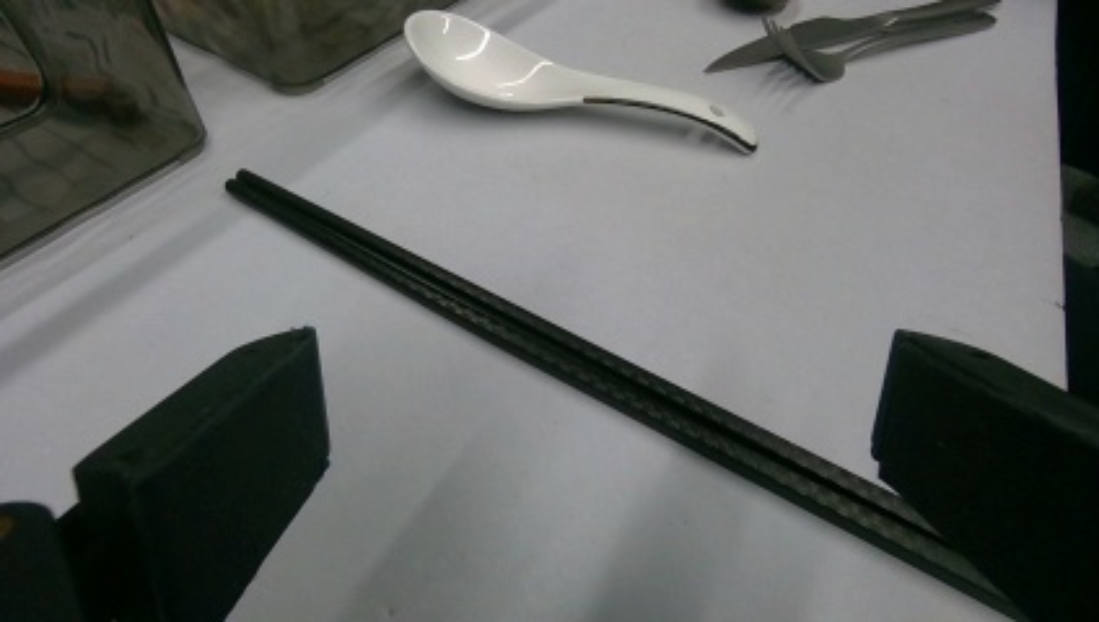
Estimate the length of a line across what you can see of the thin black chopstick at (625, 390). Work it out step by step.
Actual span ≈ 1.2 cm
Endpoints: (617, 407), (638, 368)
Span in the image = √((638 - 617)² + (407 - 368)²) = 44 px
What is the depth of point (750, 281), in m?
0.176
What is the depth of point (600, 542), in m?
0.124
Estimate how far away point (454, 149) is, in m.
0.196
